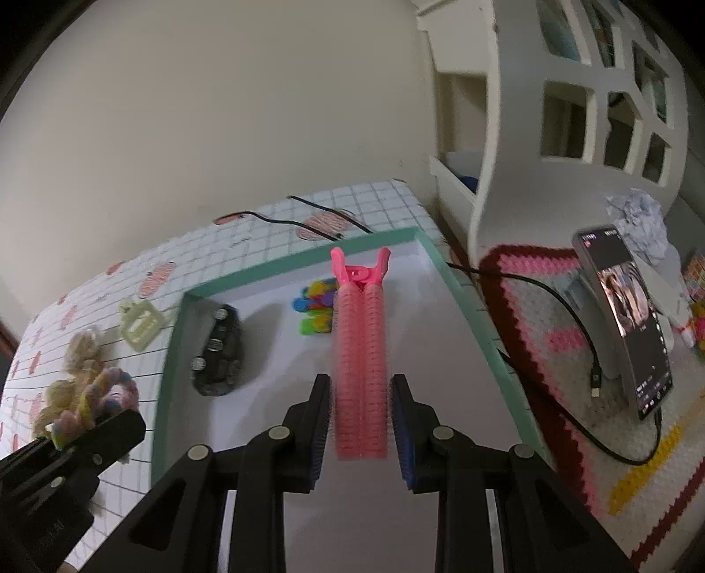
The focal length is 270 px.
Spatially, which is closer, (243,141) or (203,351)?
(203,351)

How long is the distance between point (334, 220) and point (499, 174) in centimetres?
20.6

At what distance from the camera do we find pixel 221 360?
0.560ft

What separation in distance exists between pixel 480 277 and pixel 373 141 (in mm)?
315

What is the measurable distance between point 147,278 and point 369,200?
34.7cm

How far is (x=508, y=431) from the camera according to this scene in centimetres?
14.0

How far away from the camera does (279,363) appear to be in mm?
192

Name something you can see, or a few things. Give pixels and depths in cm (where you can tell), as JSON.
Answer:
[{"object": "long pink roller clip", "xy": [361, 352], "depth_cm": 11.7}, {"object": "phone", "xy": [625, 318]}, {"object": "crochet mat", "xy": [550, 352], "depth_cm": 17.6}, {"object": "black clip", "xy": [218, 347], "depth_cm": 17.3}, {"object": "white shelf", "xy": [573, 110]}]

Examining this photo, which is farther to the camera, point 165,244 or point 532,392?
point 165,244

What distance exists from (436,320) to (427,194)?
359 millimetres

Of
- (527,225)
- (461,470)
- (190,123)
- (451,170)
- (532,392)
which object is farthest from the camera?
(451,170)

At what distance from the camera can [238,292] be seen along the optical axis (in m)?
0.239

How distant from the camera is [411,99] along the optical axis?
334 mm

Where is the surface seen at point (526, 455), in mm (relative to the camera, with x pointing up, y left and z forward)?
(-43, -51, 61)

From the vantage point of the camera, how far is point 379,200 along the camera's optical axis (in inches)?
13.15

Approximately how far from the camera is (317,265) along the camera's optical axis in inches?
9.29

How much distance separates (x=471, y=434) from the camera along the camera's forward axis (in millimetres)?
142

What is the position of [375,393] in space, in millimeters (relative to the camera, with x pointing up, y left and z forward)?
(-34, -7, 107)
